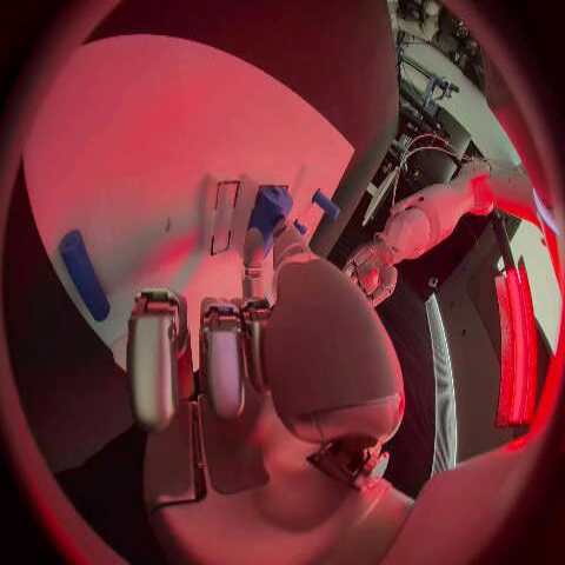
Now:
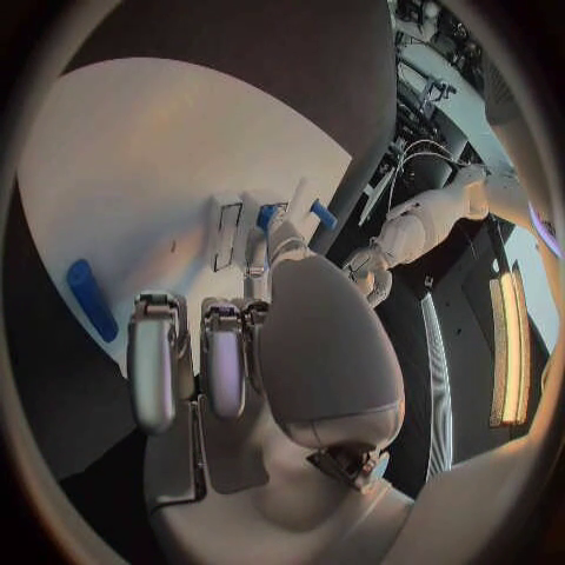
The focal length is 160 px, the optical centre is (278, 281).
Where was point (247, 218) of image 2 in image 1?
[246, 200]
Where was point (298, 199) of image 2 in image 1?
[300, 186]
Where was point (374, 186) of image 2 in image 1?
[378, 185]
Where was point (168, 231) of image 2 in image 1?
[164, 210]
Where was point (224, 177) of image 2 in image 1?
[221, 156]
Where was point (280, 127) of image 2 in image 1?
[280, 109]
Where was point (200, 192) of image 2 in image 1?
[197, 170]
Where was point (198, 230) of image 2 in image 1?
[194, 211]
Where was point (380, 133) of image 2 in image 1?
[383, 126]
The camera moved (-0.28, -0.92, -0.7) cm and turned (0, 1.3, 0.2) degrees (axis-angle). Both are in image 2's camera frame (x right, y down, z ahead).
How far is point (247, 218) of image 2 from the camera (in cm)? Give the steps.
Same point in image 1: (246, 200)
Lens distortion: too large to triangulate
Depth by eye ≈ 13.2 cm
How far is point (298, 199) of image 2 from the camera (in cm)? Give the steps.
Same point in image 1: (300, 186)
Lens distortion: too large to triangulate
Depth by eye ≈ 19.8 cm
